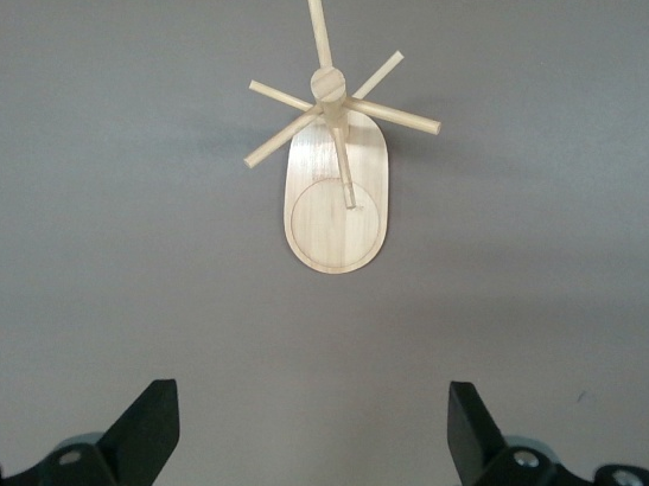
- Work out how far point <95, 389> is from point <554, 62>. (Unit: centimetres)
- 77.7 centimetres
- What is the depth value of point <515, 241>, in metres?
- 0.613 metres
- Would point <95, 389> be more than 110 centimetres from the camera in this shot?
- Nope
